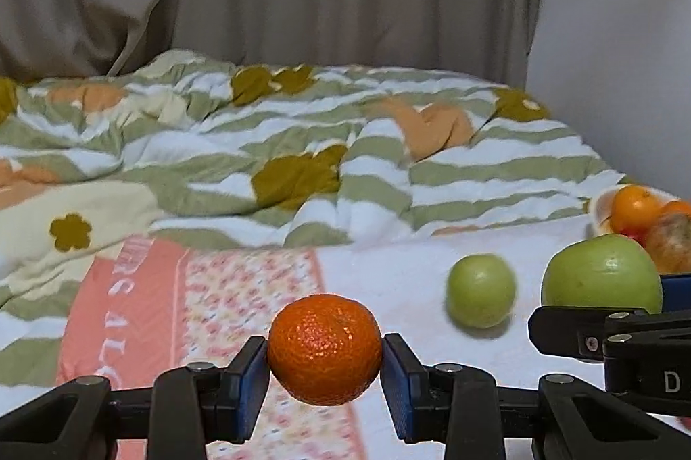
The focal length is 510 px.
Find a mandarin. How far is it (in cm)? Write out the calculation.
Location: (325, 348)
Edge pixels: (268, 350), (382, 350)
Apparent span = 382 − 268 = 114 px
Real span ≈ 3.1 cm
Distance from the camera = focal length × real span ÷ apparent span = 510 × 3.1 ÷ 114 = 13.9 cm
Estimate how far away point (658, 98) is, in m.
0.968
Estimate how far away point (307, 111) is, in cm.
110.3
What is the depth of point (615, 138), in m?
1.138
